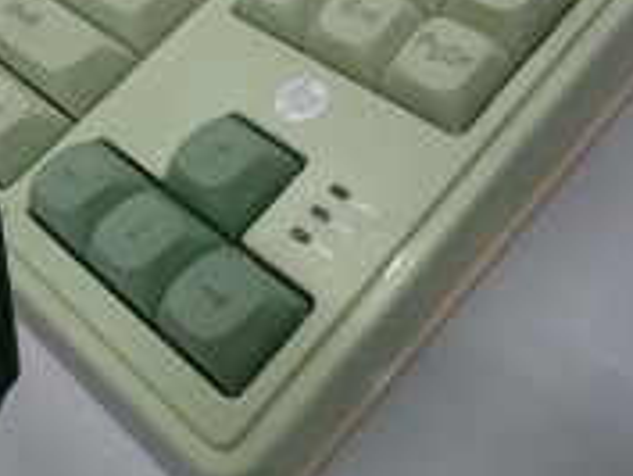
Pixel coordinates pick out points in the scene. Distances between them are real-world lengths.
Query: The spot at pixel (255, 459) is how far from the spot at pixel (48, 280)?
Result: 0.05 m
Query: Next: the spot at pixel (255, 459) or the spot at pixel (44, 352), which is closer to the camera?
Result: The spot at pixel (255, 459)
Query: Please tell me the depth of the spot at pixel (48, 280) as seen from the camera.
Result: 0.13 m
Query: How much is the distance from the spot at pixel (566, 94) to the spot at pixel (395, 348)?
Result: 0.05 m
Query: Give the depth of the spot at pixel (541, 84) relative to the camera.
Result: 0.13 m
